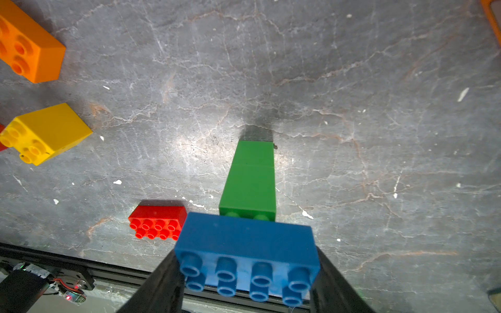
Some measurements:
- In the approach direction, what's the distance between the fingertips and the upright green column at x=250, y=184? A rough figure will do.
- ~3 cm
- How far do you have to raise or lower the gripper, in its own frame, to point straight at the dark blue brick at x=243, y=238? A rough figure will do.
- up by 2 cm
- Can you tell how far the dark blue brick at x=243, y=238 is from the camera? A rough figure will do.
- ~8 cm
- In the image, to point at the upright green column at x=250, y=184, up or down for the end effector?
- up
